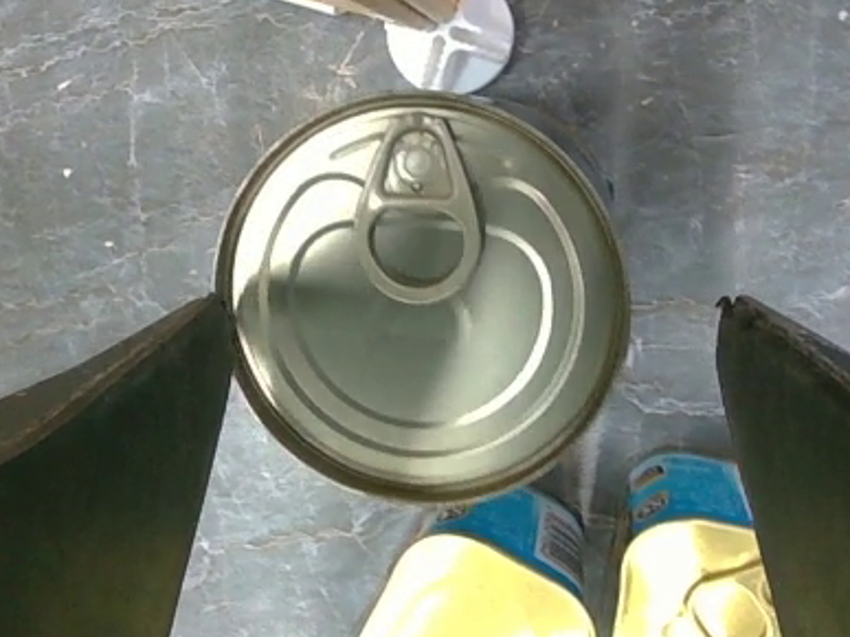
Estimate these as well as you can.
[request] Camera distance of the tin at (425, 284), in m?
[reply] About 0.144 m from the camera.
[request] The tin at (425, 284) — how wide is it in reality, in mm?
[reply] 67 mm wide.
